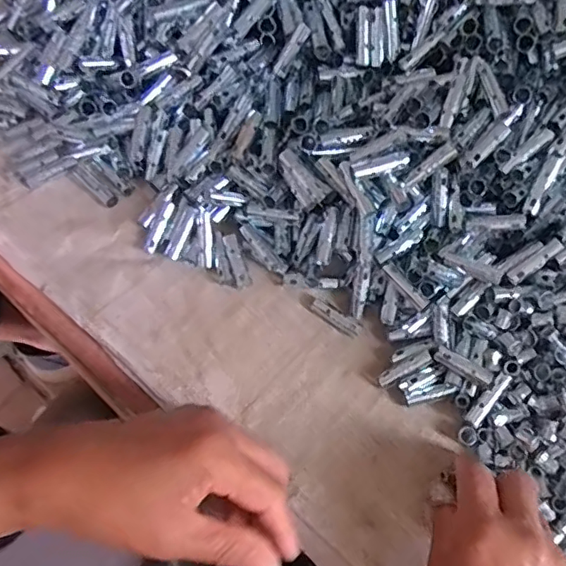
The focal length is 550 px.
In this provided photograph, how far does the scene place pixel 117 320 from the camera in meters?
0.386

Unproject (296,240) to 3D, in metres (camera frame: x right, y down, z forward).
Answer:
(0.010, -0.029, 0.392)

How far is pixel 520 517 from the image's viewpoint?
0.270 m

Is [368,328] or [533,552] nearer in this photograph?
[533,552]

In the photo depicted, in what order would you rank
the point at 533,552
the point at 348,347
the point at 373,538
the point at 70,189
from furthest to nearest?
the point at 70,189
the point at 348,347
the point at 373,538
the point at 533,552

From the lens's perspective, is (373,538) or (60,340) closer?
(373,538)

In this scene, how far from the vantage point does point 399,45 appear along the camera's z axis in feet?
1.338

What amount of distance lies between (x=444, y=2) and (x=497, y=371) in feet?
0.832

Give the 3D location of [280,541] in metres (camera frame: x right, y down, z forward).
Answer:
(-0.001, 0.133, 0.277)

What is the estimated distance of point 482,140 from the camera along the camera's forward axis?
0.353 meters

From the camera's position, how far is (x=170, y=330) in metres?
0.386

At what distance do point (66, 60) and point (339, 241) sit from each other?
0.242 m

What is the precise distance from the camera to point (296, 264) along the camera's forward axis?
0.393 meters

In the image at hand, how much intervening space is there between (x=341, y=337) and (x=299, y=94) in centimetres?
18.1

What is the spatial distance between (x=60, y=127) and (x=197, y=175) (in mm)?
120

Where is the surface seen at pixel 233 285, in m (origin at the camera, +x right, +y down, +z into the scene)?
(-0.033, 0.002, 0.393)

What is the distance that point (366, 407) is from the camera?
36.6 centimetres

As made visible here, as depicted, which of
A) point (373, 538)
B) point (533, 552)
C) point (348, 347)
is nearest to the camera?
point (533, 552)

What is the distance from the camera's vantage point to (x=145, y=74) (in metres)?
0.421

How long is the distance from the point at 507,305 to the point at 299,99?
8.22 inches

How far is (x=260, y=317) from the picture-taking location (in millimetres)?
392

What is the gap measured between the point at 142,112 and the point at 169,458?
26.8cm

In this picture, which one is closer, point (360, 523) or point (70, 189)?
point (360, 523)
